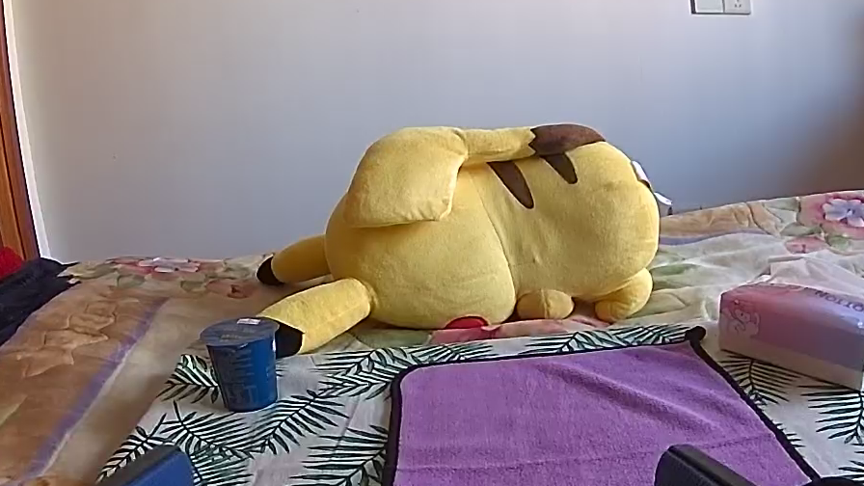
Operator: If tape were laid horizontally from the left edge of the picture, which would it reach only using more tape, the yellow plush toy or the blue cup?
Robot: the yellow plush toy
Operator: Scanning the photo from the right edge inward, does the blue cup show up earlier than the yellow plush toy?
Robot: no
Operator: If this photo were printed on thin paper and viewed from the back against a light, which side would the tissue pack be on, left or right?
Robot: left
